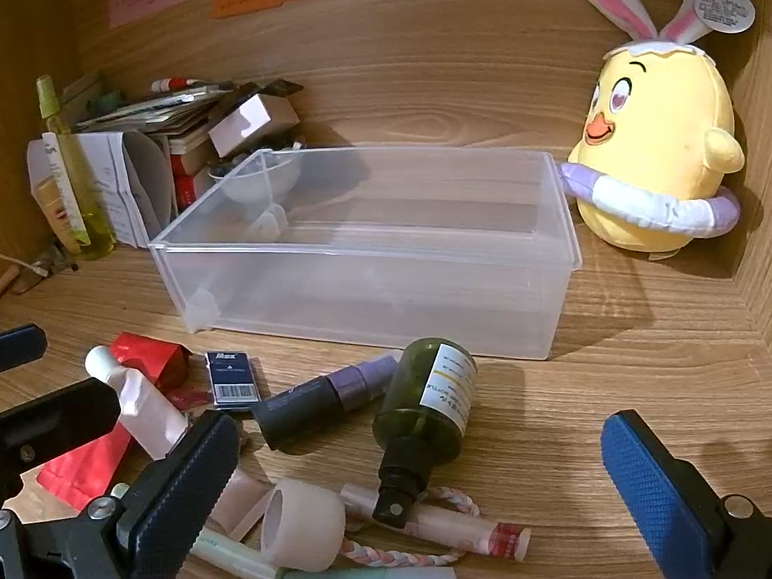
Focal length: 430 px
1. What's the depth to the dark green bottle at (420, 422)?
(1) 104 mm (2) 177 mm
(2)
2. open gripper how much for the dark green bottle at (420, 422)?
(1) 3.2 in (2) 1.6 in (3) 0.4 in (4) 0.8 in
(2)
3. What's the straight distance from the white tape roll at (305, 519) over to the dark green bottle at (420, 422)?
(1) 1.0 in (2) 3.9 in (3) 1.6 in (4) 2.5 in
(4)
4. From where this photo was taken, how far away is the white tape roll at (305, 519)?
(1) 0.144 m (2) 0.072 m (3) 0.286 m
(1)
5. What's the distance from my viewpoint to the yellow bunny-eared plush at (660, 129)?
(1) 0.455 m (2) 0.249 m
(2)
